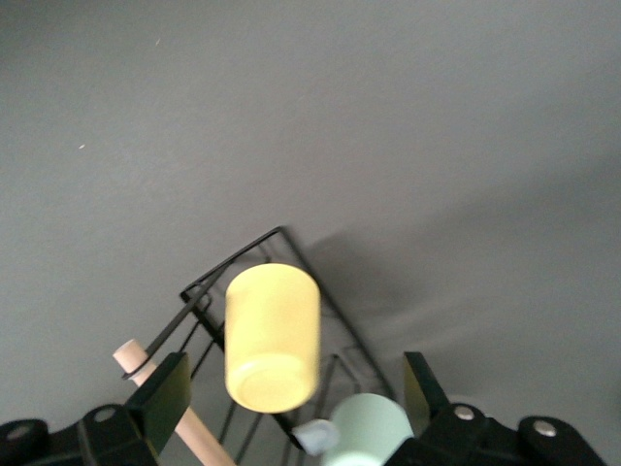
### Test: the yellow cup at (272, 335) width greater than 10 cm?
No.

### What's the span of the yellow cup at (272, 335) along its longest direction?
Approximately 10.1 cm.

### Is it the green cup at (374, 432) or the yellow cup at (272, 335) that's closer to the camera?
The yellow cup.

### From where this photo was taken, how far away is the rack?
Approximately 37.8 cm.

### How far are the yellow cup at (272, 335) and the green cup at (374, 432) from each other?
Approximately 11.9 cm.

